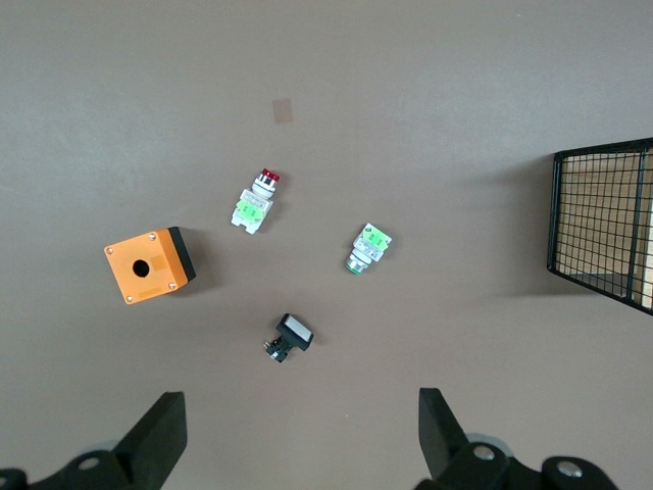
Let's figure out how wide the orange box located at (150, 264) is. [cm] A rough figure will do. 9 cm
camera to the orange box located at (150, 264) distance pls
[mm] 482 mm
